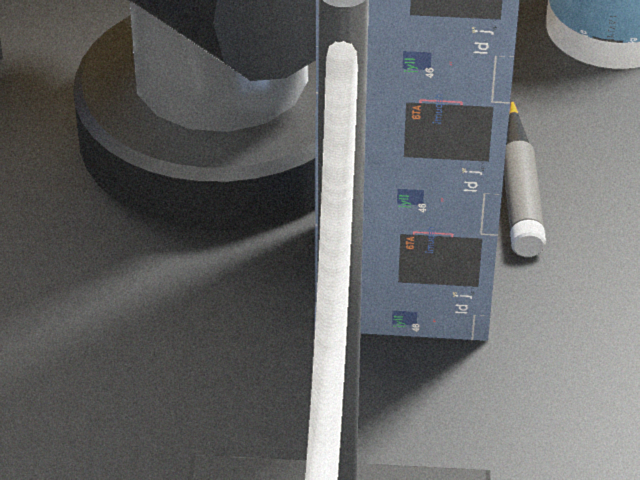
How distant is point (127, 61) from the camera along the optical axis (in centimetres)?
85.8

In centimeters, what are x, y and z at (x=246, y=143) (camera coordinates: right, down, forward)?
(-3.1, -4.0, 81.9)

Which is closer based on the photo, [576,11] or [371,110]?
[371,110]

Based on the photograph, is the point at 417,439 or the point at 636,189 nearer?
the point at 417,439

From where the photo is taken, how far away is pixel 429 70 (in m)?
0.693

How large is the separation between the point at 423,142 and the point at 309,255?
0.121 m

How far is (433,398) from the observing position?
764mm

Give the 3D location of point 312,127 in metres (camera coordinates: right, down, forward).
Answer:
(-0.003, -0.047, 0.827)

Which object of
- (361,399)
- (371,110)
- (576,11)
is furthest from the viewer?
(576,11)

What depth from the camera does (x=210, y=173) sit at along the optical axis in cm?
80.8

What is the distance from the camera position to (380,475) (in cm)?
71.7

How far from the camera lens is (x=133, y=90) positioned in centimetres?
84.4

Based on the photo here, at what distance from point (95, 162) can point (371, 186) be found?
156mm

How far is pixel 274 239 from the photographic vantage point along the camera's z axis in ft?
2.717

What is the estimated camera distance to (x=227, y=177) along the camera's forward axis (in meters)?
0.808

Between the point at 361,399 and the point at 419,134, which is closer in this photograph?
the point at 419,134

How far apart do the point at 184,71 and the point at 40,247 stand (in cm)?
9.7

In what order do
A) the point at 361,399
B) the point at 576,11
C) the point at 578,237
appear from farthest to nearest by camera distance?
the point at 576,11
the point at 578,237
the point at 361,399

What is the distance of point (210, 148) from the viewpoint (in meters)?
0.817

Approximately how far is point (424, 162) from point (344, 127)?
171 mm

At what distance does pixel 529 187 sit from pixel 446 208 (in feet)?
0.338

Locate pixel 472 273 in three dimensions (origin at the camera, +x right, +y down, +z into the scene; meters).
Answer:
(0.059, 0.013, 0.760)

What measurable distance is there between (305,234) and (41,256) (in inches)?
4.35
